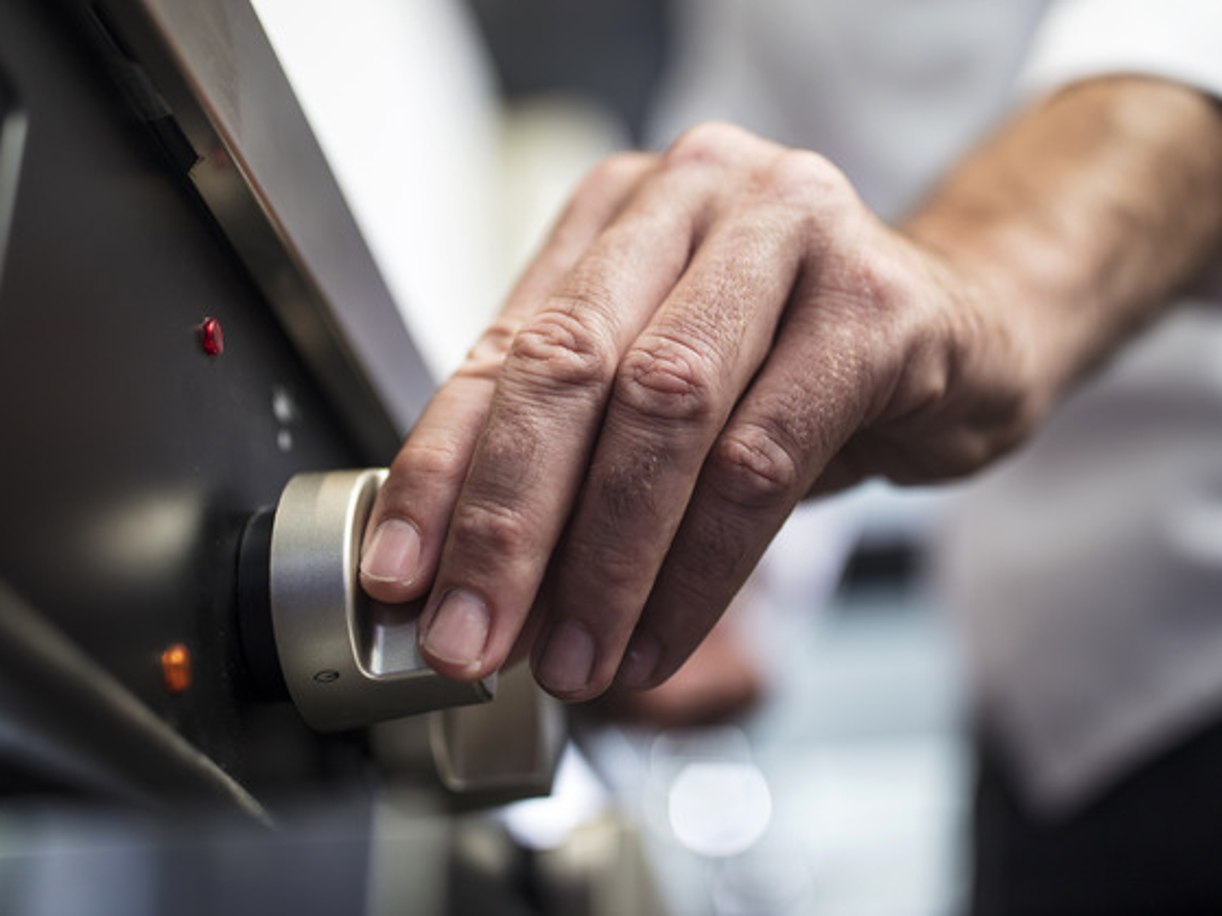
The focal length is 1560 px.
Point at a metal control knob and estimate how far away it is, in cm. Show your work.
Position in the image: (333, 613)
Endpoints: (278, 501), (385, 718)
Apparent span = √((385 − 278)² + (718 − 501)²) = 242 px
Real span ≈ 4.6 cm
Depth = focal length × real span ÷ apparent span = 1560 × 4.6 ÷ 242 = 29.7 cm
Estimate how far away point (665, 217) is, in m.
0.33
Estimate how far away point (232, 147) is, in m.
0.28
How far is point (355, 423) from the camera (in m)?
0.36
